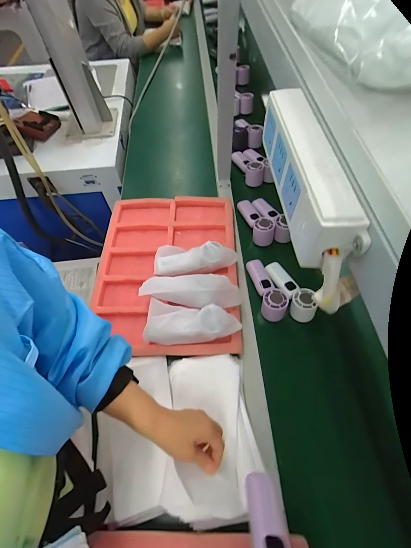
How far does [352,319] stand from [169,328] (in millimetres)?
408

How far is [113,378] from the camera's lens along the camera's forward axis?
1.104ft

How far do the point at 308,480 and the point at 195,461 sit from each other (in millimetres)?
331

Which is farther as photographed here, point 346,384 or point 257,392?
point 346,384

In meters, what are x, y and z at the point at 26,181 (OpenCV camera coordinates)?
(-0.588, -0.304, 0.854)

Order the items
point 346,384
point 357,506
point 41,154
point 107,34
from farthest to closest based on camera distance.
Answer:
1. point 107,34
2. point 41,154
3. point 346,384
4. point 357,506

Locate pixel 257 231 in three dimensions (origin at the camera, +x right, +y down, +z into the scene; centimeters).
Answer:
(13.0, -10.7, 65.3)

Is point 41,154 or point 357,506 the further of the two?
point 41,154

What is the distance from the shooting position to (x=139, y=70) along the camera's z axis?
136.1 centimetres

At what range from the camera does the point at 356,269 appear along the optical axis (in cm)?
17.8

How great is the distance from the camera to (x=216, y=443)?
1.274 ft

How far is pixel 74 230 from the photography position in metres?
0.956

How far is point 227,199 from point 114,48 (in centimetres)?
112.9

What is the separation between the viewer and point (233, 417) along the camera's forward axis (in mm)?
465

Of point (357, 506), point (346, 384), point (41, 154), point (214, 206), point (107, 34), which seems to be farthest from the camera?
point (107, 34)

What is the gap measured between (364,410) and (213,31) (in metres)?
1.784

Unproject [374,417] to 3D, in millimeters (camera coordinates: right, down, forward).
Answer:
(358, 304, 552)

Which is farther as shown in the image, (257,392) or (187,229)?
(187,229)

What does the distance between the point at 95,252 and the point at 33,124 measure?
484 millimetres

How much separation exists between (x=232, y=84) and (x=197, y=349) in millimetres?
1004

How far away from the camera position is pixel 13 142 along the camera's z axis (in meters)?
0.766

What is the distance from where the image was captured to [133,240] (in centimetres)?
71.5

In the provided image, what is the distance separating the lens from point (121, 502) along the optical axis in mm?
416
